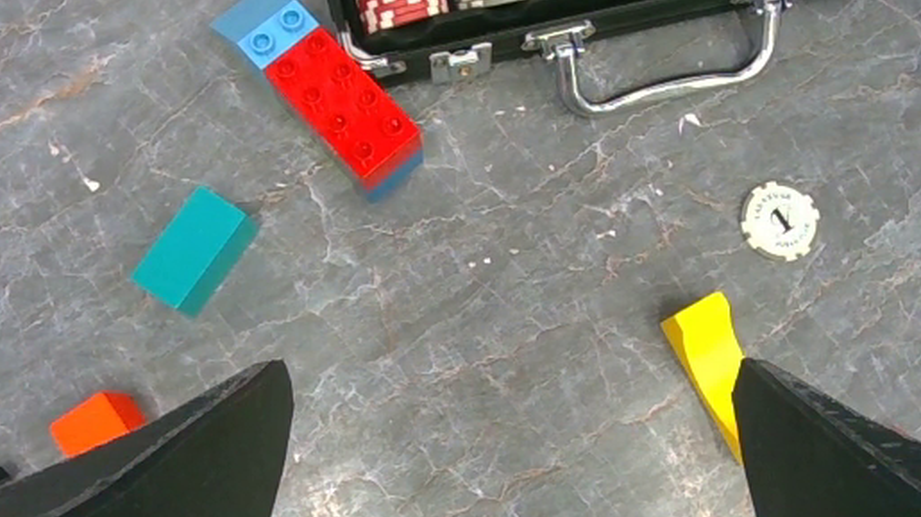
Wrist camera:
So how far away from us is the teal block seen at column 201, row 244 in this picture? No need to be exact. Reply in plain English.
Depth: 33 centimetres.

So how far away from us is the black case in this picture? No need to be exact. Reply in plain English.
Depth: 34 centimetres.

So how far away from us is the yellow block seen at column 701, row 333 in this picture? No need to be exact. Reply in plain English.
Depth: 35 centimetres.

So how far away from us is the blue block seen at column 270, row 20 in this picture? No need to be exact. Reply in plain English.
Depth: 32 centimetres.

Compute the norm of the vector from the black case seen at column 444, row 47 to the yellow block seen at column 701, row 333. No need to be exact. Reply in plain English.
The distance is about 17 centimetres.

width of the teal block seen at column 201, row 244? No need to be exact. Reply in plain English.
Best guess: 3 centimetres.

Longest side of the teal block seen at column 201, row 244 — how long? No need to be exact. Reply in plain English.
About 5 centimetres.

